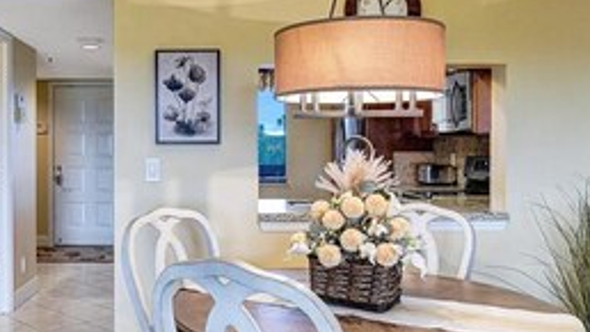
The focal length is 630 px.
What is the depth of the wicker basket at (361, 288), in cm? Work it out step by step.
Endpoints: (308, 278), (402, 291)
Real size: about 29.2 cm
Size in the image = sqrt((402 - 308)^2 + (291 - 278)^2) = 95 px
Distance from the camera = focal length * real size / size in the image = 630 * 29.2 / 95 = 193.6 cm
